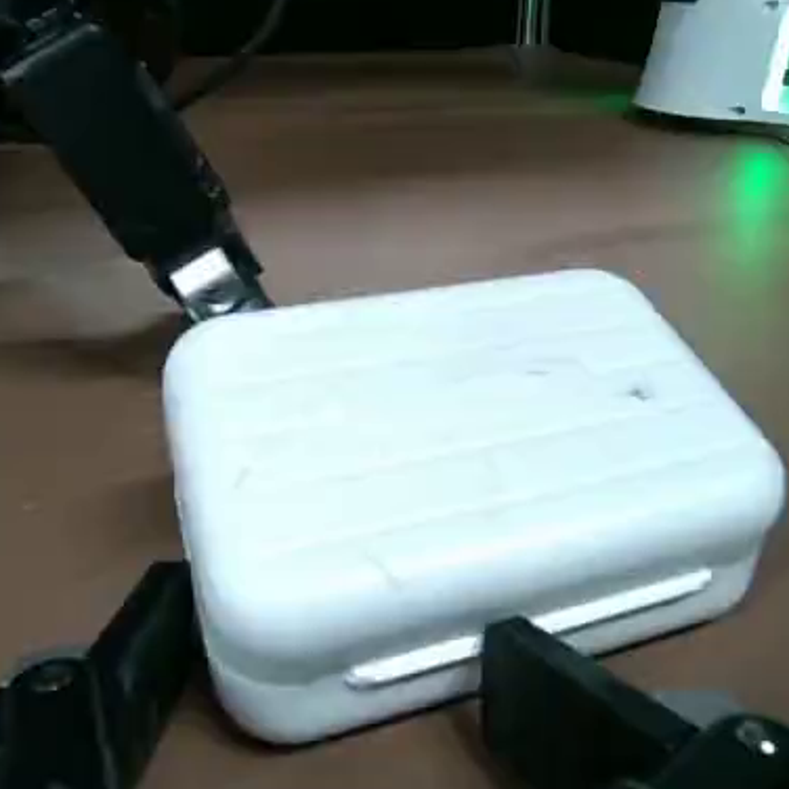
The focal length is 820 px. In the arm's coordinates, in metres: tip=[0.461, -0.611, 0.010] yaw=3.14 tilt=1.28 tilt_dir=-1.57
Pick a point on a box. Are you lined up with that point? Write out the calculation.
Box: at (456, 450)
Going straight down, the gripper lands at: (353, 596)
Offset right in the picture ≈ 0.019 m
Offset up in the picture ≈ -0.002 m
Picture right, in the arm's axes = (cos(yaw), sin(yaw)) = (cos(3.14), sin(3.14)) = (-1.000, 0.002)
Picture up, in the arm's axes = (-sin(yaw), cos(yaw)) = (-0.002, -1.000)
Move = offset right * picture right + offset up * picture up = 0.019 * (-1.000, 0.002) + (-0.002) * (-0.002, -1.000) = (-0.019, 0.002) m
Target = tip + move = (0.461, -0.611) + (-0.019, 0.002) = (0.442, -0.609) m
Length of the move = sqrt((-0.019)^2 + 0.002^2) = 0.019 m
Lined up (within 0.02 m)? 0.019 < 0.02, so yes
